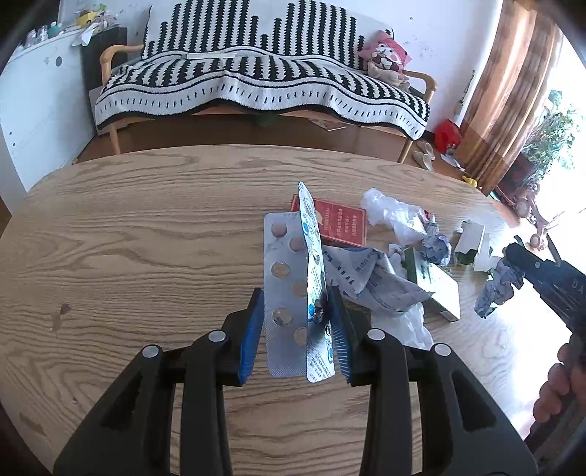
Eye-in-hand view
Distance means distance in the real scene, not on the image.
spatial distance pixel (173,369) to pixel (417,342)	19.5cm.
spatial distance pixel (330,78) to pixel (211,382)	102.3cm.
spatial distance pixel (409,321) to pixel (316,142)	131.0cm.
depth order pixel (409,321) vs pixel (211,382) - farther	Pixel (409,321).
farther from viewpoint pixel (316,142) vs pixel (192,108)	Pixel (316,142).
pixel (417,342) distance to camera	16.7cm.
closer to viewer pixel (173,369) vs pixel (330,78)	Pixel (173,369).
